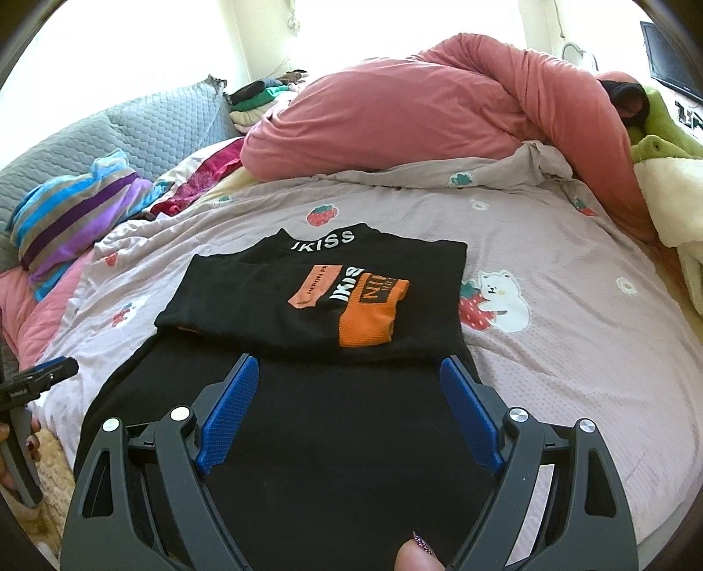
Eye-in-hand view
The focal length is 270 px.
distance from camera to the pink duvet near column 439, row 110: 40.1 centimetres
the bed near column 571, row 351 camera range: 18.2 centimetres
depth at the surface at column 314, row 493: 14.2 centimetres
